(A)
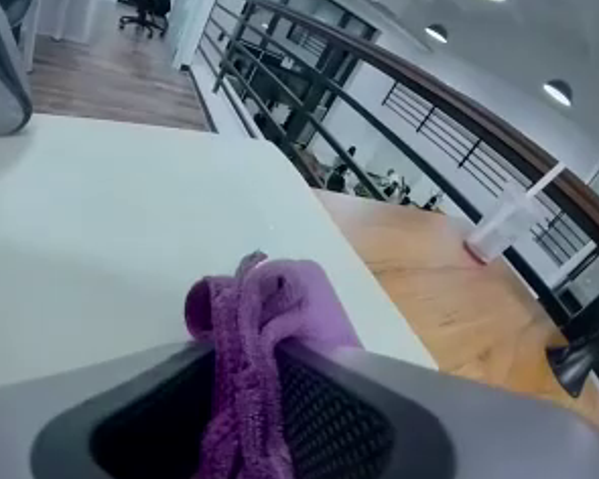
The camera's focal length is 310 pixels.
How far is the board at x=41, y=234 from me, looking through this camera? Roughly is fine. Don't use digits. One hundred eight millimetres
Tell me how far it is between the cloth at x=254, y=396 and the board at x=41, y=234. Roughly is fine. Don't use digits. One hundred thirteen millimetres
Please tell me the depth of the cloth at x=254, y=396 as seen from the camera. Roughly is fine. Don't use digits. One hundred millimetres
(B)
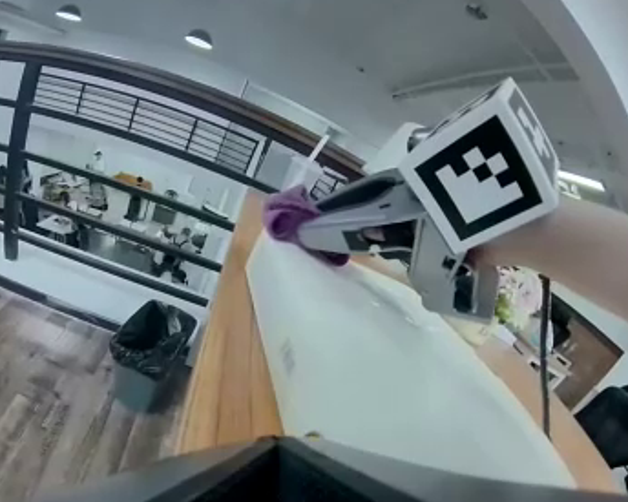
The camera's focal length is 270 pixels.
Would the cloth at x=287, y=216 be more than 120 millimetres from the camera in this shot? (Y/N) Y
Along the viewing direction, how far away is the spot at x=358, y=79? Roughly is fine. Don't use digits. Five thousand three hundred eighty-eight millimetres
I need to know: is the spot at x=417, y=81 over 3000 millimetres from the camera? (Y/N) Y
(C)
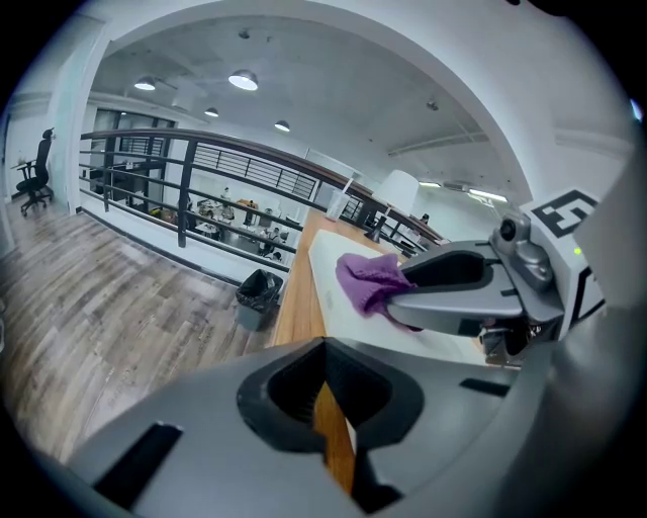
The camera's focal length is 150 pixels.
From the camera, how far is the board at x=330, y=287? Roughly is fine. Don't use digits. One hundred ninety-seven millimetres
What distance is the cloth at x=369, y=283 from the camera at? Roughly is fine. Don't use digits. One hundred twenty-seven millimetres
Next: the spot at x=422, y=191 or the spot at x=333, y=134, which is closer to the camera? The spot at x=333, y=134
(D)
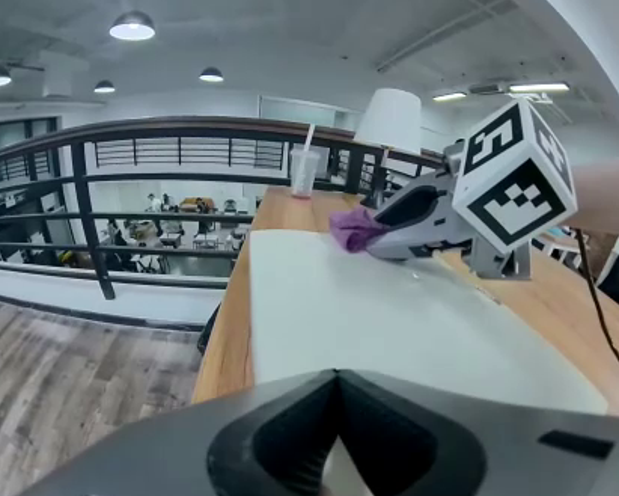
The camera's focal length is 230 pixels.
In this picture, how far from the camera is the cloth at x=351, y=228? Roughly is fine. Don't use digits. Two hundred fifty-three millimetres
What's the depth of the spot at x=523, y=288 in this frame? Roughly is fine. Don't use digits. Three hundred fifty-one millimetres
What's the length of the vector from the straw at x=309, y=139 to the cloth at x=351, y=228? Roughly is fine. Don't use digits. Four hundred ninety-six millimetres
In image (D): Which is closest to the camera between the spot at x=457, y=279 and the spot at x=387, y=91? The spot at x=457, y=279
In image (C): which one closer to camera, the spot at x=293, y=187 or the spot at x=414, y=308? The spot at x=414, y=308
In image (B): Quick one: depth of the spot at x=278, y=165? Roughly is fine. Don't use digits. Five thousand one hundred twenty-nine millimetres
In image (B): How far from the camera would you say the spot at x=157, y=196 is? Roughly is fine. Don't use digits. Eight hundred eighty-five millimetres
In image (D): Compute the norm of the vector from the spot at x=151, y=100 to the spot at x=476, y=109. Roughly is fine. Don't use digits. Eight thousand four hundred twenty-seven millimetres
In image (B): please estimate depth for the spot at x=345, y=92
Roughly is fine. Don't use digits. Five thousand four hundred ninety-nine millimetres
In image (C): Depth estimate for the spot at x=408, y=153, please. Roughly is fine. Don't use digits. Four thousand one hundred thirty-eight millimetres
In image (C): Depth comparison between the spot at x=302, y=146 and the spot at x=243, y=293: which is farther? The spot at x=302, y=146
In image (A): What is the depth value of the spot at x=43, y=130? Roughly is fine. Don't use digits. One hundred forty-four millimetres
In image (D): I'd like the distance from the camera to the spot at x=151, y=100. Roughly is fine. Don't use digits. Four thousand six hundred eight millimetres
